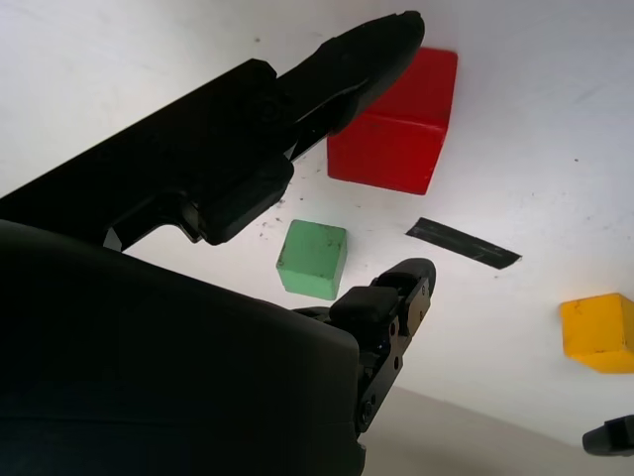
Q1. Give an estimate of the distance between the spot at (42, 43) and the red block at (393, 130). I need it in cm.
A1. Close to 22.8 cm.

Q2. Depth check: is the red block at (393, 130) in front of the spot at (42, 43) from the camera's point of view? Reply YES or NO.
A2. YES

Q3. Give me the depth of the spot at (32, 168). I need it in cm.
A3. The depth is 37.6 cm.

Q4. Not the pixel distance, the real one: how far is the spot at (62, 95) from the spot at (595, 304)? I need it in cm.
A4. Looks like 43.5 cm.

Q5. From the camera's point of view, is the spot at (62, 95) or the spot at (66, 29) farther away?
A5. The spot at (62, 95), it's more distant.

Q6. need distance the spot at (29, 81) to the spot at (32, 168)
I need it in cm.
A6. Roughly 13.8 cm.

